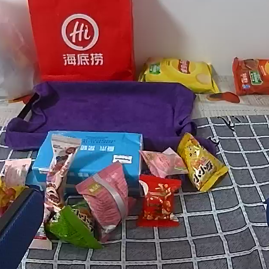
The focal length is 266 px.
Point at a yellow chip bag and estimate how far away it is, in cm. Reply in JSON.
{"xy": [178, 73], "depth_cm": 62.3}
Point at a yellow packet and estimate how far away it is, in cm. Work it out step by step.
Location: (199, 163)
Endpoints: (179, 145), (216, 182)
Span in pixels = sqrt((216 - 179)^2 + (182 - 145)^2) = 52 px
Actual span ≈ 8.1 cm
Distance from the camera = focal length * actual span / span in pixels = 266 * 8.1 / 52 = 41.4 cm
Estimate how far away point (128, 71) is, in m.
0.589
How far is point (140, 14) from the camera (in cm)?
62.3
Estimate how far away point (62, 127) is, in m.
0.505
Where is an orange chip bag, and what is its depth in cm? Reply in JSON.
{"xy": [268, 77], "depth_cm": 63.1}
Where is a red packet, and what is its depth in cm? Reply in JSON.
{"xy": [158, 202], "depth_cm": 32.9}
